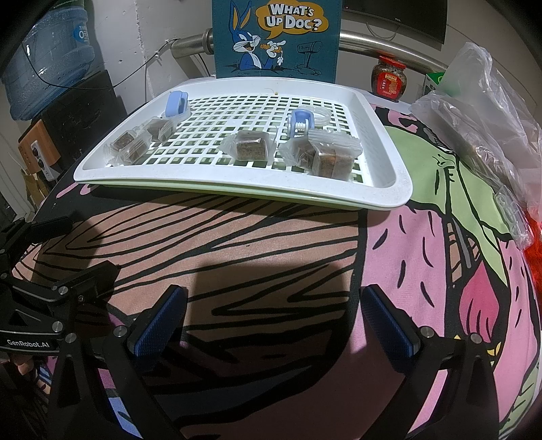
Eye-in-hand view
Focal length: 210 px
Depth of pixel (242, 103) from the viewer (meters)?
0.254 meters
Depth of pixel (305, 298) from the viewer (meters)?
0.113 meters
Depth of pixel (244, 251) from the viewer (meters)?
0.131 meters
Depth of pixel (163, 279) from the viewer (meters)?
0.119 meters
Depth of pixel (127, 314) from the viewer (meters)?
0.102 meters
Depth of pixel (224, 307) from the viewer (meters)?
0.110 meters
